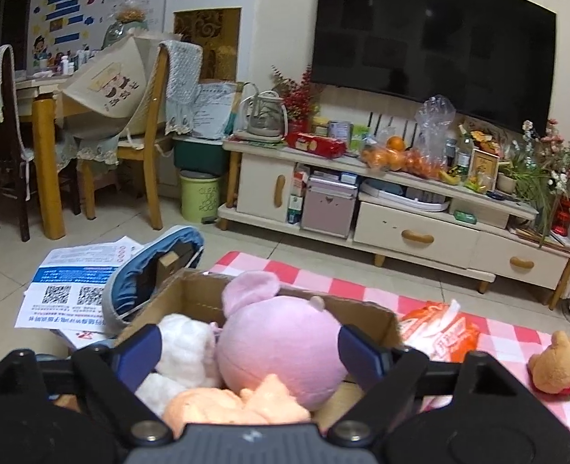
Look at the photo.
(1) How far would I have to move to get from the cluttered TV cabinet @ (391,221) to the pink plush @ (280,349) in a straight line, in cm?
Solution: About 115.9 cm, straight-line.
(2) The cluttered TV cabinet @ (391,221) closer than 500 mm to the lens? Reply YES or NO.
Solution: NO
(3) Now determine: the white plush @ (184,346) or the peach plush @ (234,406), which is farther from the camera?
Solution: The white plush.
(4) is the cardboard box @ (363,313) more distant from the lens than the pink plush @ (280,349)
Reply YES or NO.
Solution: YES
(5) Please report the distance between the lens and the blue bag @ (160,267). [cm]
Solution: Roughly 50.8 cm.
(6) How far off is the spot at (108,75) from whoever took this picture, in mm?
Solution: Roughly 1092 mm.
